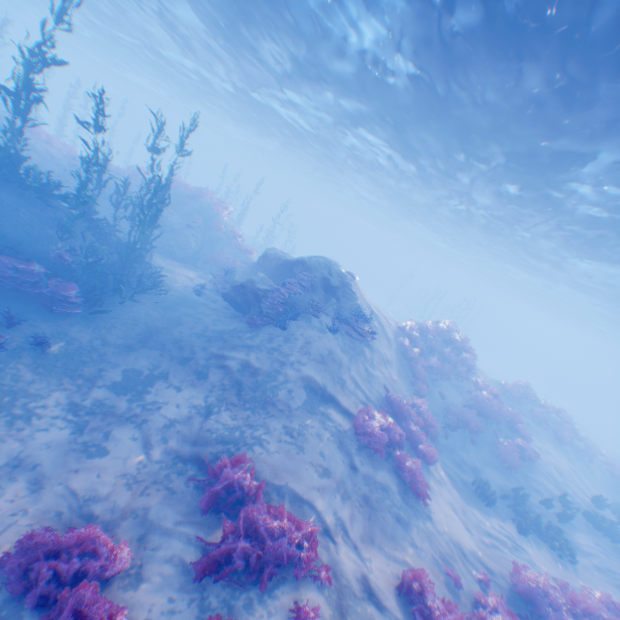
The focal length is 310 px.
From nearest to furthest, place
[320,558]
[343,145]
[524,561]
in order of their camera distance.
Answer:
[320,558] → [524,561] → [343,145]

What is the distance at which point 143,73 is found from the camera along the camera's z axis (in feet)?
122

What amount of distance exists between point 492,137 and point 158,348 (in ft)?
52.6

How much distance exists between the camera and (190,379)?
31.8 feet

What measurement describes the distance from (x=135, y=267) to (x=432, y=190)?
21.5 meters

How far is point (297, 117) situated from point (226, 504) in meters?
25.9

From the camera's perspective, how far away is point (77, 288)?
32.9ft

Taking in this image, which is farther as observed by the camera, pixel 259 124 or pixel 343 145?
pixel 259 124

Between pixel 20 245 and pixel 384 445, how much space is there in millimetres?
13059

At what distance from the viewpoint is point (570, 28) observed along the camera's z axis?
25.0 feet

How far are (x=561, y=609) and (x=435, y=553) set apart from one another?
9.97 feet

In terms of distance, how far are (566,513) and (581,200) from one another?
14373 mm

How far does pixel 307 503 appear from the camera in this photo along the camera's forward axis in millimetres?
7465

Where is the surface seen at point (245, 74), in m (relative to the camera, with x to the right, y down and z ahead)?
(-4.38, -16.04, 21.08)

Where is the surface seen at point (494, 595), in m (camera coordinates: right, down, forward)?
(4.56, 7.05, 7.66)

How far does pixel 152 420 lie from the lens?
322 inches

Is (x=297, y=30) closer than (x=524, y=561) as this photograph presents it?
No

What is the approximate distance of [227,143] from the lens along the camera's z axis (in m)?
58.8

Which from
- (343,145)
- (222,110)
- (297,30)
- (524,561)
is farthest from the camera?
(222,110)

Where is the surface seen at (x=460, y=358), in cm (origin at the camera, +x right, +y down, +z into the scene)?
(916, 298, 1886)

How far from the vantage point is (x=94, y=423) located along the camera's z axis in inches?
301

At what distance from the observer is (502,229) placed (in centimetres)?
2442

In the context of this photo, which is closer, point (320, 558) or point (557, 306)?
point (320, 558)
